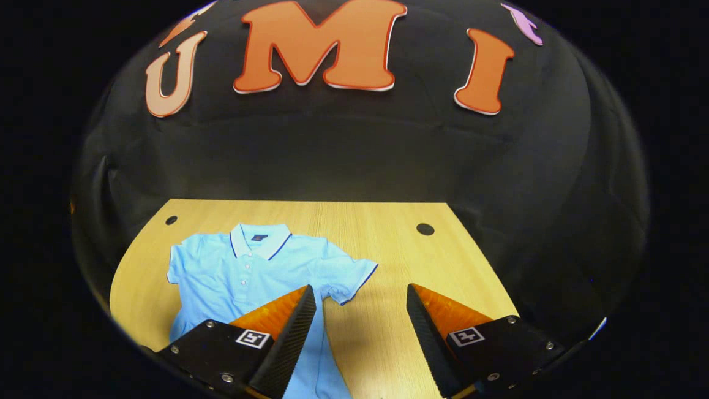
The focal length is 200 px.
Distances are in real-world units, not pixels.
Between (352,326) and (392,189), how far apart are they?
42.8 cm

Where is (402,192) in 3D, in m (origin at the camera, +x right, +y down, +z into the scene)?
(0.146, -0.026, 0.584)

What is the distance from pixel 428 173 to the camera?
1.746ft

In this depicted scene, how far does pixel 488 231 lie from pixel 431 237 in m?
0.29

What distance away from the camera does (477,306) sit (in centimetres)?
27.8

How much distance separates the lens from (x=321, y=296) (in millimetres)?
312

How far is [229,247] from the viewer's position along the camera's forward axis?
0.39 meters

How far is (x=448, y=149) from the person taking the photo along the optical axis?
47.0cm

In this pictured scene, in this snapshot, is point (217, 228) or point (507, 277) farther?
point (507, 277)

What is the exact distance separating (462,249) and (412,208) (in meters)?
0.22

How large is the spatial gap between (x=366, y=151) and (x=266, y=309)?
0.44 metres

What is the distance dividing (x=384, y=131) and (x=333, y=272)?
372 mm

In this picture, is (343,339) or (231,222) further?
(231,222)

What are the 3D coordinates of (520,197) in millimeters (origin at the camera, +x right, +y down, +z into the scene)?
(528, -11, 462)

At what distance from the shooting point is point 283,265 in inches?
14.39

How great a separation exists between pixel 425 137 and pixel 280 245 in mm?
454

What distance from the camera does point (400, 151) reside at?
47.8cm

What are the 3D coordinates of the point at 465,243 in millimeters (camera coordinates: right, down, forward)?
(295, 130, 451)

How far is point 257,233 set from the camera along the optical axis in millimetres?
450

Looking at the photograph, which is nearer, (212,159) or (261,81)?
(261,81)

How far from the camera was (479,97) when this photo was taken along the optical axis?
0.35 m

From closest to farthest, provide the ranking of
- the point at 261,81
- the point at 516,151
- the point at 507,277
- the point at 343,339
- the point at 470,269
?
the point at 343,339 < the point at 261,81 < the point at 470,269 < the point at 516,151 < the point at 507,277

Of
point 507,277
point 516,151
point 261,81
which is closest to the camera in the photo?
point 261,81
